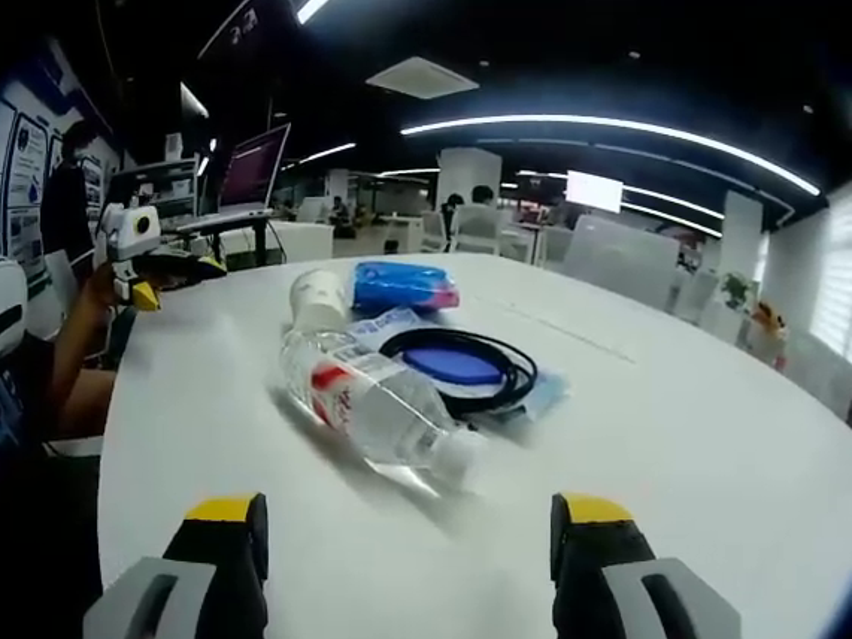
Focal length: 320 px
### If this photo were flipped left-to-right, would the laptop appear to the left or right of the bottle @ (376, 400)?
right

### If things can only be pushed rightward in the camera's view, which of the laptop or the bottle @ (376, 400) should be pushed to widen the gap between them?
the bottle

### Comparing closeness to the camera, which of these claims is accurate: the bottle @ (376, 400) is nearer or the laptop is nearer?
the bottle is nearer

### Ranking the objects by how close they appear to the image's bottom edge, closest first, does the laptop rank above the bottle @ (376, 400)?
no

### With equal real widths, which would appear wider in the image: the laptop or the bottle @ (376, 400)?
the bottle

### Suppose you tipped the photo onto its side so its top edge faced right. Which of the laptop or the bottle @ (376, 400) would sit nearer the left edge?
the bottle

